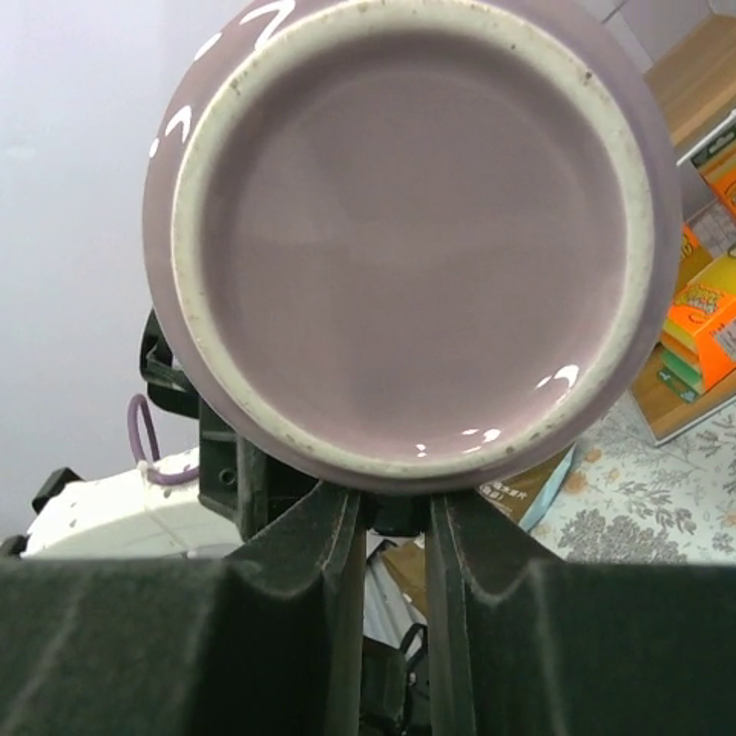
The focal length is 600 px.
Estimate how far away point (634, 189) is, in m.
0.09
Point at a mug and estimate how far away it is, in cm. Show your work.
Pixel: (413, 200)
Endpoints: (144, 246), (678, 246)
Apparent size = 678 - 144 = 534 px
Real size ≈ 7.9 cm
Distance = focal length · real size / apparent size = 600 · 7.9 / 534 = 8.9 cm
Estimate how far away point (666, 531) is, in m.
0.57
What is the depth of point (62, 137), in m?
0.64
